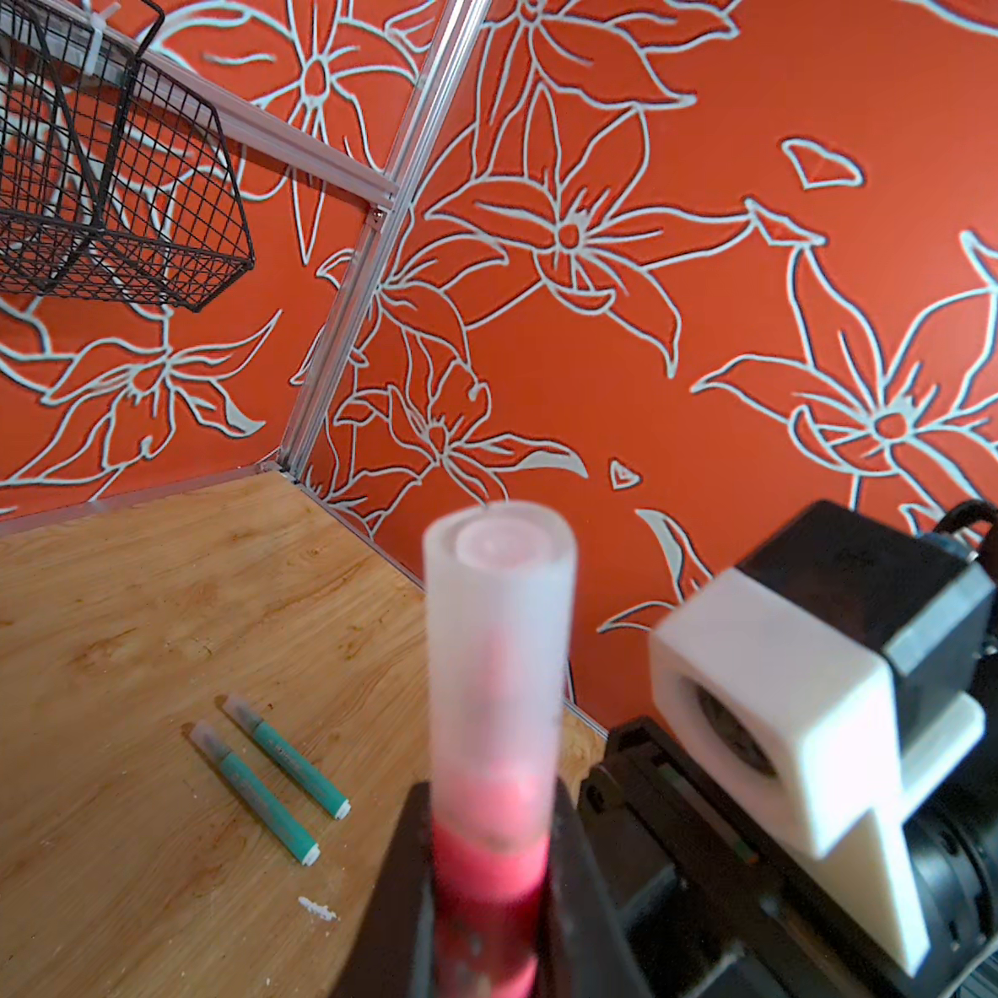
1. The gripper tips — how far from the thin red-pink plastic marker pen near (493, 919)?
0.7 inches
